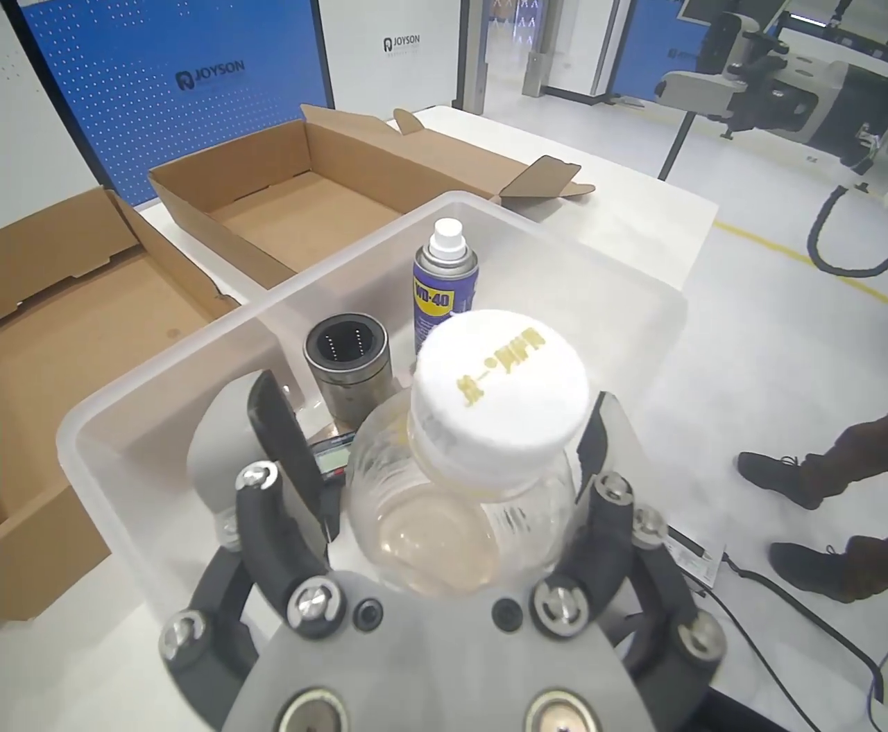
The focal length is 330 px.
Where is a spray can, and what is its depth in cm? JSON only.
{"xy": [445, 265], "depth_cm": 20.8}
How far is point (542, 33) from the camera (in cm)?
323.9
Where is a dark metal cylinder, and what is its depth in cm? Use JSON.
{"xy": [347, 385], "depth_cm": 20.0}
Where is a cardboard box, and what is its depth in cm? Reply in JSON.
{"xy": [97, 293], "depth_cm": 31.4}
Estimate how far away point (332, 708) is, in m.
0.05
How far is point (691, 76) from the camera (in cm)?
19.9
